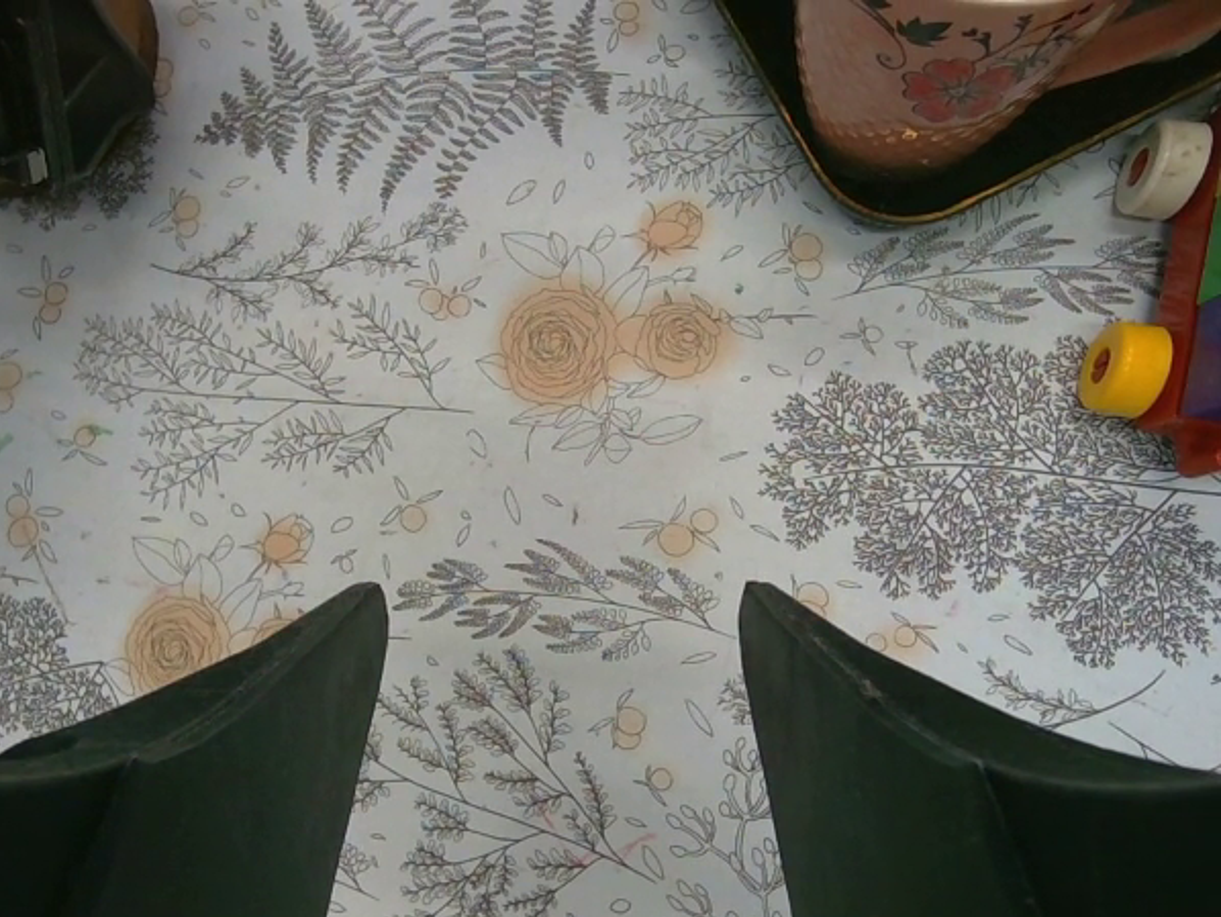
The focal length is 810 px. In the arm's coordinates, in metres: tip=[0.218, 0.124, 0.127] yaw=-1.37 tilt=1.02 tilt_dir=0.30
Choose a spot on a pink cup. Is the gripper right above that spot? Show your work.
Pink cup: at (936, 72)
Spot straight below the gripper: (619, 606)
Gap right in the image: about 0.080 m
Gap up in the image: about 0.118 m
Image right, in the arm's axes = (cos(yaw), sin(yaw)) = (cos(-1.37), sin(-1.37)) = (0.199, -0.980)
Image up, in the arm's axes = (-sin(yaw), cos(yaw)) = (0.980, 0.199)
Move = gap right * image right + gap up * image up = 0.080 * (0.199, -0.980) + 0.118 * (0.980, 0.199) = (0.132, -0.055) m
Goal = tip + move = (0.218, 0.124) + (0.132, -0.055) = (0.350, 0.069) m
Length of the move = sqrt(0.132^2 + (-0.055)^2) = 0.143 m
Lined up (within 0.02 m)? 0.143 >= 0.02, so no
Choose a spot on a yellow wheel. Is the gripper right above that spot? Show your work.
Yellow wheel: at (1128, 368)
Spot straight below the gripper: (619, 606)
Gap right in the image: about 0.146 m
Gap up in the image: about 0.066 m
Image right, in the arm's axes = (cos(yaw), sin(yaw)) = (cos(-1.37), sin(-1.37)) = (0.199, -0.980)
Image up, in the arm's axes = (-sin(yaw), cos(yaw)) = (0.980, 0.199)
Move = gap right * image right + gap up * image up = 0.146 * (0.199, -0.980) + 0.066 * (0.980, 0.199) = (0.094, -0.130) m
Goal = tip + move = (0.218, 0.124) + (0.094, -0.130) = (0.312, -0.006) m
Length of the move = sqrt(0.094^2 + (-0.130)^2) = 0.160 m
Lined up (within 0.02 m)? 0.160 >= 0.02, so no
